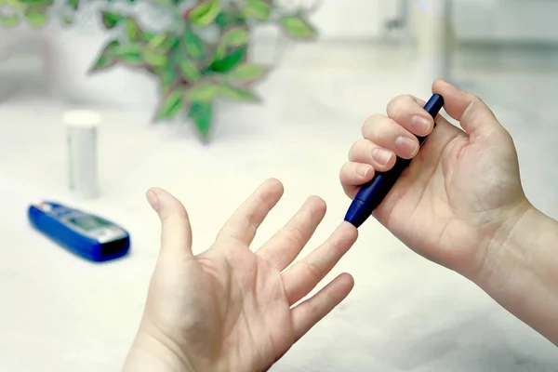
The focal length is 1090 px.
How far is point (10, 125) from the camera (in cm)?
104.2
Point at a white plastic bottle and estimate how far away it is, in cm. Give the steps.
Location: (82, 152)
Edges: (80, 111), (86, 198)
Size in the image = √((86 - 80)² + (198 - 111)²) = 87 px
Real size ≈ 7.0 cm
Distance = focal length × real size / size in the image = 1090 × 7.0 / 87 = 87.7 cm
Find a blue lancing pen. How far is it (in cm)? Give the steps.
Location: (384, 179)
Edges: (351, 223), (443, 98)
Size in the image = √((443 - 351)² + (223 - 98)²) = 155 px
Real size ≈ 9.7 cm
Distance = focal length × real size / size in the image = 1090 × 9.7 / 155 = 68.2 cm
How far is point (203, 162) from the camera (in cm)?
95.7
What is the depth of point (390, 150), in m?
0.683
